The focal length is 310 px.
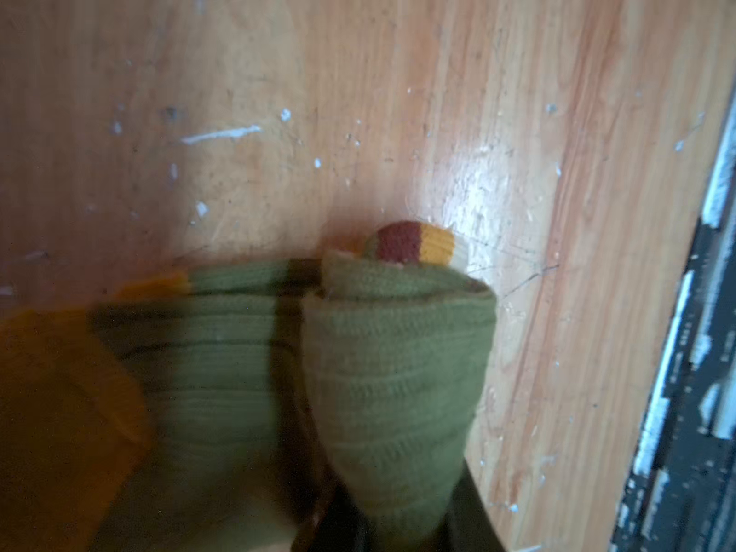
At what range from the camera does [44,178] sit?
88mm

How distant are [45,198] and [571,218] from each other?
0.523 feet

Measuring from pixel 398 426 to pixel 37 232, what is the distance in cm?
10.4

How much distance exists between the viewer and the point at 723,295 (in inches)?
5.01

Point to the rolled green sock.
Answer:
[396, 373]

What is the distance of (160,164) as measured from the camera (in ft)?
0.30

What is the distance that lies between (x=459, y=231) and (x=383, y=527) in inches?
3.09

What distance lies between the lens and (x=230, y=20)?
3.37 inches

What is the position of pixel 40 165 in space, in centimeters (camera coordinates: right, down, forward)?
(-8.3, -2.7, 8.8)

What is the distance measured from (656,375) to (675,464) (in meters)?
0.05

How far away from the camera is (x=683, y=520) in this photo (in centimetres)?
14.9

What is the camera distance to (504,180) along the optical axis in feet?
0.33

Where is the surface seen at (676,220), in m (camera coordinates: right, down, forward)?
(0.126, -0.021, 0.113)

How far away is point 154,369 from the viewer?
9.4cm

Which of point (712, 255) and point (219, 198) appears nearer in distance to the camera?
point (219, 198)

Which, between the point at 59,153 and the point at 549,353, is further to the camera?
the point at 549,353

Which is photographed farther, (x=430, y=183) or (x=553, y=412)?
(x=553, y=412)

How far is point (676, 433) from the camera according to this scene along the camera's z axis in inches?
5.43
